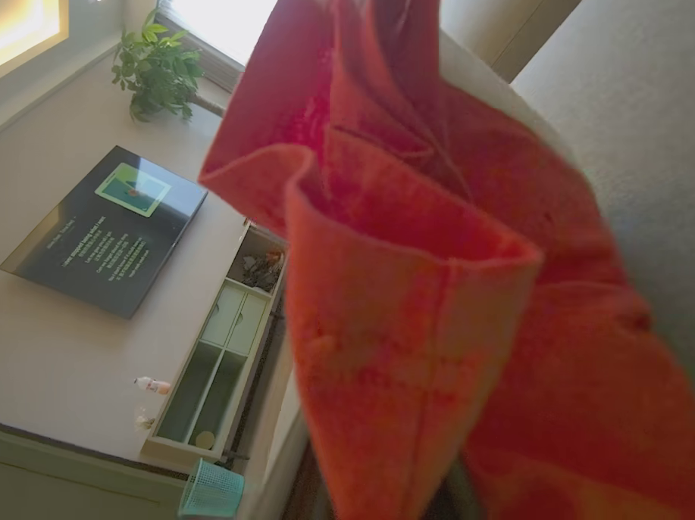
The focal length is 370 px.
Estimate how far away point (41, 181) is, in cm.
234.4
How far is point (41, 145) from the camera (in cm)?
246.3
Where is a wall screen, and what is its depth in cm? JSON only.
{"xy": [108, 228], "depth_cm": 231.9}
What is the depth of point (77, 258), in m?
2.164
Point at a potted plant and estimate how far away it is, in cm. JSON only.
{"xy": [158, 70], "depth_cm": 294.3}
